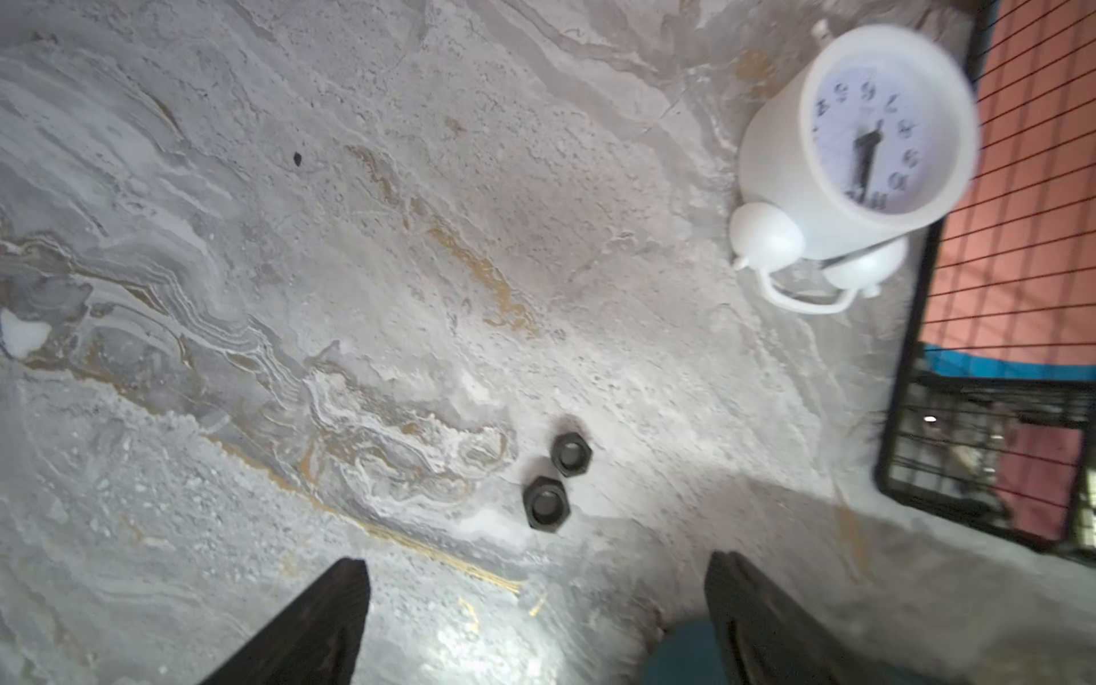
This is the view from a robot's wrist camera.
Query: From the wrist camera view, can you tell which is longer in reality, the white alarm clock or the nut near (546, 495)?
Result: The white alarm clock.
Query: To reach the nut, does the white alarm clock need to go left or right, judging by the image?
Result: Left.
Query: To reach the nut, which vertical direction in the picture must the white alarm clock travel?
Result: Down.
